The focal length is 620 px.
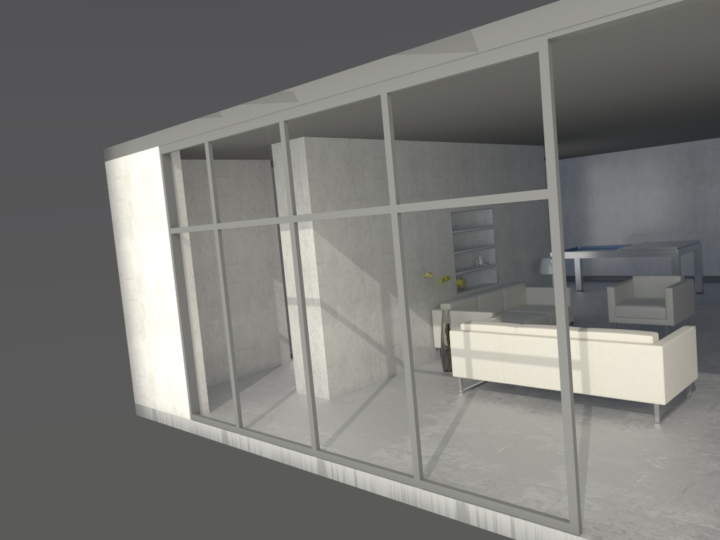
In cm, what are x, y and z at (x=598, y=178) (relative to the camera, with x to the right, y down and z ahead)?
(467, -178, 1220)

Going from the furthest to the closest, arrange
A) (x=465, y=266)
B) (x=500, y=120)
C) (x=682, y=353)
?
(x=465, y=266) > (x=500, y=120) > (x=682, y=353)

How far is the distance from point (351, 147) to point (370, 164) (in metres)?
0.31

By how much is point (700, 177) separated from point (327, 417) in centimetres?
883

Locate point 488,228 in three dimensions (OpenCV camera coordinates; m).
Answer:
(1.65, -0.53, 8.01)

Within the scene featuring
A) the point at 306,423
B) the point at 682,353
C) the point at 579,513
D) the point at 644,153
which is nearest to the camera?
the point at 579,513

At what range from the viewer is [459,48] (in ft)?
10.8

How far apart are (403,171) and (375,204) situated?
1.98 feet

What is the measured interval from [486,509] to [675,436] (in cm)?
167

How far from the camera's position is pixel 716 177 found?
35.4 ft

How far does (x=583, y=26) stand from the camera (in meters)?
2.84

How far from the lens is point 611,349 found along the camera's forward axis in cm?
476

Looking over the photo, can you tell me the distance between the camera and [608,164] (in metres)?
12.0

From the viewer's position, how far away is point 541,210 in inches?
355

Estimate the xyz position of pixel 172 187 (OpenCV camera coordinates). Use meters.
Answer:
(-1.68, -0.74, 5.60)

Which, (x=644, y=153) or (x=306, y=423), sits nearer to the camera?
(x=306, y=423)

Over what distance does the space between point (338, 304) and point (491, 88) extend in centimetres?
266

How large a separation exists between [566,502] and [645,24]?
2.56 m

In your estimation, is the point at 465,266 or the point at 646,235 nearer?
the point at 465,266

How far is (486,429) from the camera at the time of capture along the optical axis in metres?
4.80

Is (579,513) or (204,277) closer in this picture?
(579,513)

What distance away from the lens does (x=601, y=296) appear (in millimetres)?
10599

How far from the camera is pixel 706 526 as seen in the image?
3.15m
